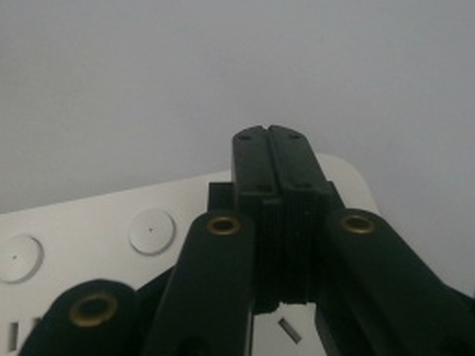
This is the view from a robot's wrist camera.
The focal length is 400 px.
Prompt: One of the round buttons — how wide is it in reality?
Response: 1.5cm

